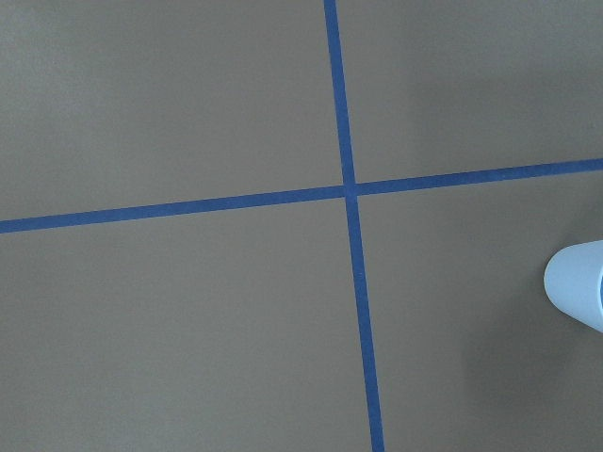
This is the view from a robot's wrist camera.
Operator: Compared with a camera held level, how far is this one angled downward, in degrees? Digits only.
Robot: 89
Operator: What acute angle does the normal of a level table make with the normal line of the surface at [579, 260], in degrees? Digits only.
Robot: 82
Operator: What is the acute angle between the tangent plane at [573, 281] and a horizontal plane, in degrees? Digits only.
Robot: 81
